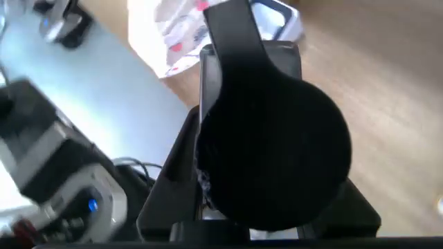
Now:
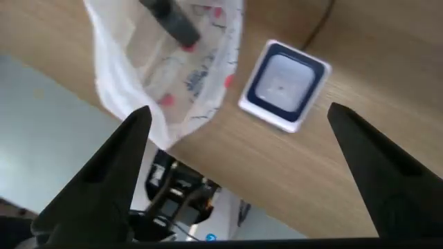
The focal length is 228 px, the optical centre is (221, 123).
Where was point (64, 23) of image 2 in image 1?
out of view
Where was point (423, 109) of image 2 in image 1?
[390, 69]
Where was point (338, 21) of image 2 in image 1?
out of view
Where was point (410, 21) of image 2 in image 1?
out of view
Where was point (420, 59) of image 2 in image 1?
[397, 24]
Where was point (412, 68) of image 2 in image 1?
[388, 32]
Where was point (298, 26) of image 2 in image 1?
out of view
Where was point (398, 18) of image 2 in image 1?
out of view
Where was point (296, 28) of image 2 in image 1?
out of view
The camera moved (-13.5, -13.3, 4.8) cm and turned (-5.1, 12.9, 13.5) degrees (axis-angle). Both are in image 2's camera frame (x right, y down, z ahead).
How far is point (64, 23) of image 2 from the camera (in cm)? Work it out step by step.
Match in image 1: out of view, so can't triangulate
Depth by eye ~ 42.1 cm
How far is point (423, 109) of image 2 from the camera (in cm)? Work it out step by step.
Match in image 1: (390, 69)
Lens distortion: small
Corrected for the turn = (390, 69) rotated by (5.1, -12.9, -13.5) degrees = (308, 26)
Parallax in x = 308 - 423 = -115 px
Pixels from centre = 308 - 221 = 87 px
Depth = (focal length * move right - pixels from centre * move ahead) / parallax = (228 * (-13.5) - 87 * 4.8) / (-115) = (-3078 - 417.6) / (-115) = -3495.6 / (-115) = 30.4 cm
